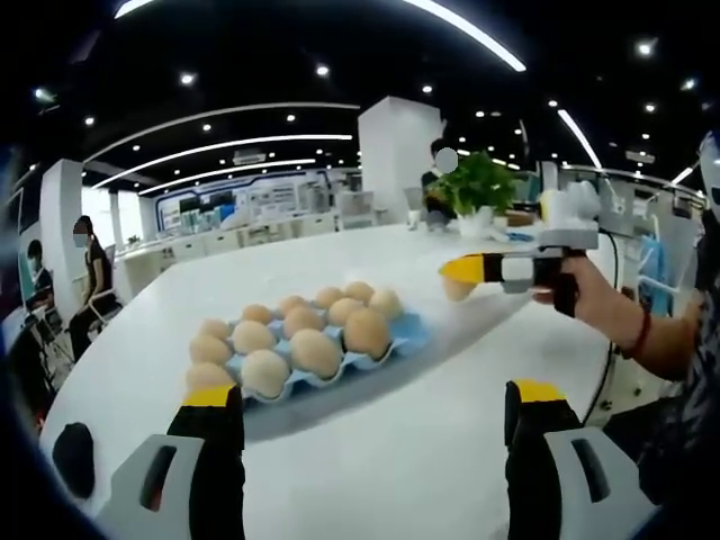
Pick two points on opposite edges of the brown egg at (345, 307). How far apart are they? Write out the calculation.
Real span ≈ 3.7 cm
Edges: (329, 323), (354, 299)
Span in the image = sqrt((354 - 329)^2 + (323 - 299)^2) = 35 px
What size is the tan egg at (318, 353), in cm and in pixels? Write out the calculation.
Real span ≈ 4.3 cm
Edges: (290, 343), (340, 362)
Span in the image = sqrt((340 - 290)^2 + (362 - 343)^2) = 53 px
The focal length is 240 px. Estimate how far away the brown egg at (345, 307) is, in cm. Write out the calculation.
Depth = focal length * real span / span in the image = 240 * 3.7 / 35 = 25.4 cm
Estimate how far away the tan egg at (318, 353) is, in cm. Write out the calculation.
Depth = focal length * real span / span in the image = 240 * 4.3 / 53 = 19.5 cm
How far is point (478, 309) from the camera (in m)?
0.322
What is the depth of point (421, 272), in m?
0.503
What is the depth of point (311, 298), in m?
0.409
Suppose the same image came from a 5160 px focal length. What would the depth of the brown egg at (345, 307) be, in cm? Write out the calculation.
Depth = focal length * real span / span in the image = 5160 * 3.7 / 35 = 545.5 cm
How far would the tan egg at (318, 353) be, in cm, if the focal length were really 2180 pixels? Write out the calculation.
Depth = focal length * real span / span in the image = 2180 * 4.3 / 53 = 176.9 cm
